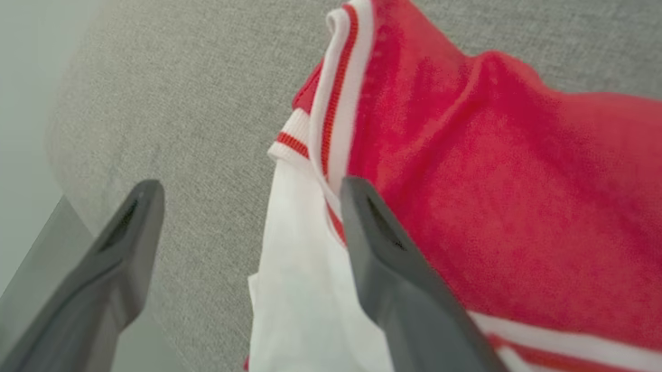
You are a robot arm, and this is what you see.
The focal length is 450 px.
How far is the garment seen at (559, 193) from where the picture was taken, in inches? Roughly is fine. approximately 5 in
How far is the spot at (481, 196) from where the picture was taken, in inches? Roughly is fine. approximately 6 in
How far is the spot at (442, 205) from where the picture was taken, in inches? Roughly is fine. approximately 6 in
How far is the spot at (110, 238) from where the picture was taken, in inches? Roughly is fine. approximately 3 in
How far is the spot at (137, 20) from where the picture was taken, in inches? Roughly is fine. approximately 13 in
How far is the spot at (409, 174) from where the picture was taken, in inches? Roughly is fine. approximately 6 in
